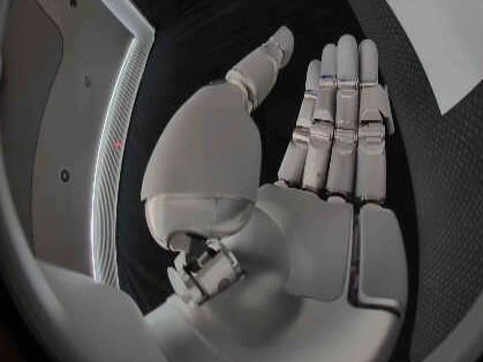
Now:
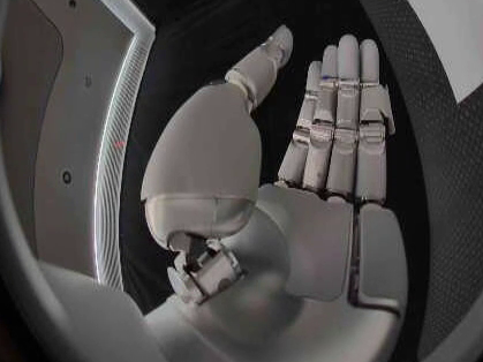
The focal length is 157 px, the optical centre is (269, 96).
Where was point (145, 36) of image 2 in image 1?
[145, 37]
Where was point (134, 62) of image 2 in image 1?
[133, 64]
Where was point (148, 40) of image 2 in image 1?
[147, 42]
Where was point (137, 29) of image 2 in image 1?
[137, 30]
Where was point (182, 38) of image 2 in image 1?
[182, 41]
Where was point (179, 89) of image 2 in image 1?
[178, 91]
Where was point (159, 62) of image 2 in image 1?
[159, 64]
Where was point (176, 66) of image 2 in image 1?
[176, 68]
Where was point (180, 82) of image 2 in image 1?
[180, 84]
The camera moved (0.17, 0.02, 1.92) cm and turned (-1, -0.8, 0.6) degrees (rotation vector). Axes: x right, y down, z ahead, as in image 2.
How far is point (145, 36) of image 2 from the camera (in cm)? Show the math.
Same point in image 1: (145, 37)
Lens distortion: too large to triangulate
Depth by eye ≈ 136.1 cm
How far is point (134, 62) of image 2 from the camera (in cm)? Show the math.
Same point in image 1: (133, 64)
Lens distortion: too large to triangulate
Depth by eye ≈ 124.4 cm
